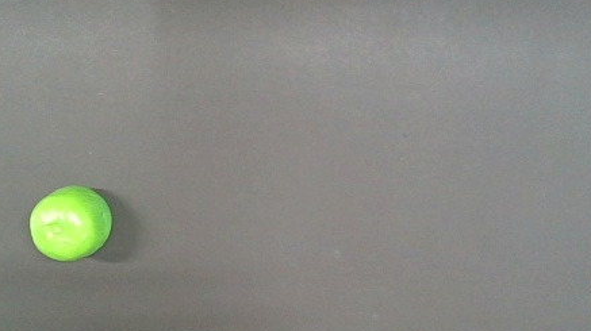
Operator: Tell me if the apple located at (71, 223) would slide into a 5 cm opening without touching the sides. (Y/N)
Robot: N.
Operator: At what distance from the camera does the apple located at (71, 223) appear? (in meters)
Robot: 0.515 m, roughly.
